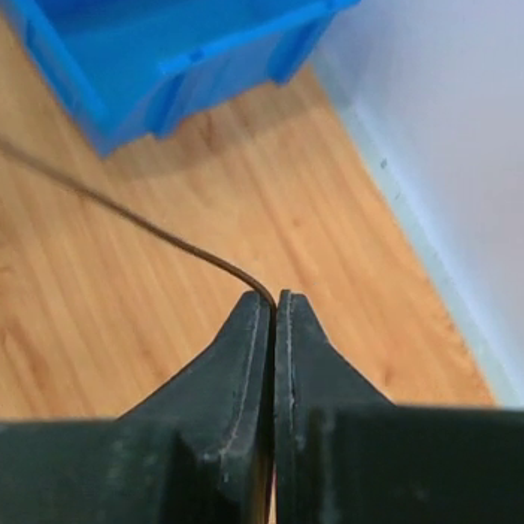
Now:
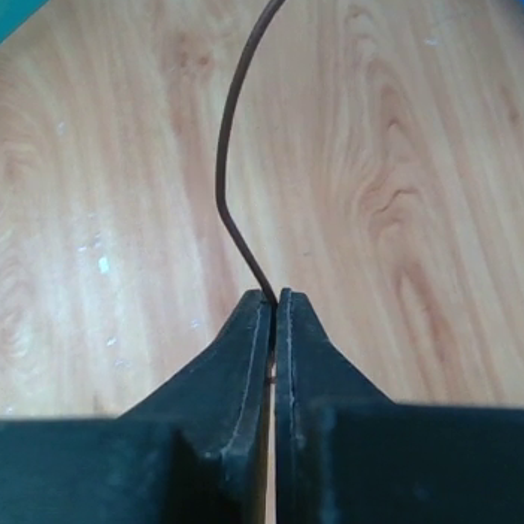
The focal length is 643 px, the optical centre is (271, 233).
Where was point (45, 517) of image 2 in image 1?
on the gripper
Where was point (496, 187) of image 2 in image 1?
[72, 255]
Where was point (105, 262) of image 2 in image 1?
out of view
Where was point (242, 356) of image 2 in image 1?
on the gripper
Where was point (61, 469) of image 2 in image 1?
on the gripper
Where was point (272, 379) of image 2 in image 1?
on the gripper
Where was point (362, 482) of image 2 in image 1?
on the gripper
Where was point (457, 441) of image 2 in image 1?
on the gripper
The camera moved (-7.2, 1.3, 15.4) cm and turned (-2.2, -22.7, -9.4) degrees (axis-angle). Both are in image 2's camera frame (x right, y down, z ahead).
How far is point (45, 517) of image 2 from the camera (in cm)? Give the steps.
Same point in image 1: it moves with the camera, so can't triangulate
Estimated depth ≈ 3.1 cm
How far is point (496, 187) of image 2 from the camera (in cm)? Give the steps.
Same point in image 1: (72, 255)
Lens distortion: small
With the camera's turn undone = (72, 255) rotated by (2.2, 22.7, 9.4) degrees = (333, 219)
Disparity in x = 333 - 496 = -163 px
Pixels from centre = 333 - 271 = 62 px
Depth = (focal length · move right - pixels from centre · move ahead) / disparity = (643 · (-7.2) - 62 · 15.4) / (-163) = (-4629.6 - 954.8) / (-163) = -5584.4 / (-163) = 34.3 cm
